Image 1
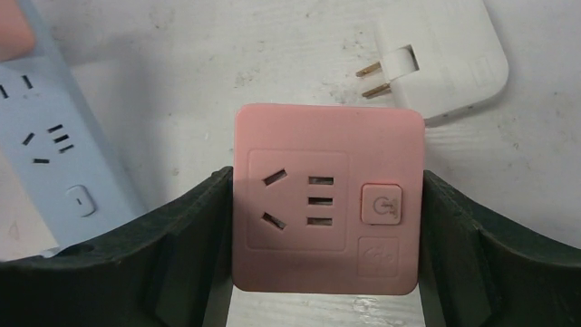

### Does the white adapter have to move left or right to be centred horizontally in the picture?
Left

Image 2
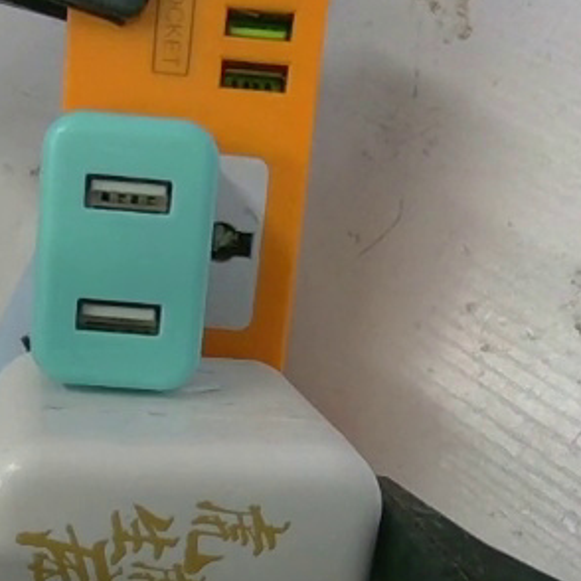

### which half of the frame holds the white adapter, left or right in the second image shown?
Left

